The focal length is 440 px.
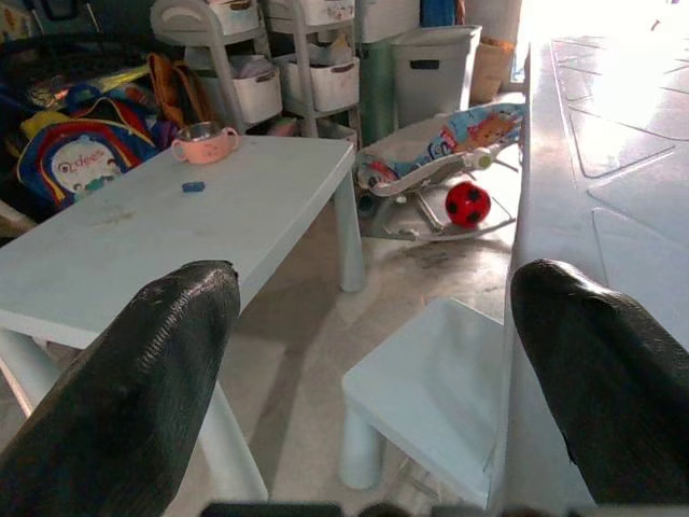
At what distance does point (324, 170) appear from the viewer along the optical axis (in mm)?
901

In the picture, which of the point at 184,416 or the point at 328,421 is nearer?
the point at 184,416

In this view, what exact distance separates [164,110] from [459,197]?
2.999ft

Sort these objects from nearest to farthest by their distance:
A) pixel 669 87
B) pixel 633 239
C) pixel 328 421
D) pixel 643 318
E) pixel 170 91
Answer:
pixel 643 318
pixel 633 239
pixel 669 87
pixel 328 421
pixel 170 91

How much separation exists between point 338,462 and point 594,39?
2.718 feet

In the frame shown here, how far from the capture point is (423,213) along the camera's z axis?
4.778 feet

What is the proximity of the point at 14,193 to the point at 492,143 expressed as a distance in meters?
1.379

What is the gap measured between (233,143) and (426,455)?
77.4 cm

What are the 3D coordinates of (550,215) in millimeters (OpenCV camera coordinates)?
(86, -18, 186)

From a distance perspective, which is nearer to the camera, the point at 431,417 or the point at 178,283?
the point at 178,283

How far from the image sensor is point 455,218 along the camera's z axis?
1.428 meters

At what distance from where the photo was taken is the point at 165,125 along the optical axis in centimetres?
117.1

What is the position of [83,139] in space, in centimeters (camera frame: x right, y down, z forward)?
(-63.2, -28.3, 103.7)

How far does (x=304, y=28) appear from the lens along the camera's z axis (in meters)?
1.345

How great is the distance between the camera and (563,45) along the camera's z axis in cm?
59.1

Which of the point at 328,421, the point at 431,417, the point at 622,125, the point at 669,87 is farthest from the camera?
the point at 328,421

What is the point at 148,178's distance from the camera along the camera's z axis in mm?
933

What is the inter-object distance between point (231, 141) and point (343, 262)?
41.2 cm

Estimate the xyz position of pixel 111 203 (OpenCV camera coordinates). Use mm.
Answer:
(-467, -108, 859)

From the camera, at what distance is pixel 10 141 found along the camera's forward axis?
1040mm

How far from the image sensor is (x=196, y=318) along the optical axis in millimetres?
79

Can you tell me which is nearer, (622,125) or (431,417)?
(622,125)

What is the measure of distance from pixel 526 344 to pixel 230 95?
1.445 meters
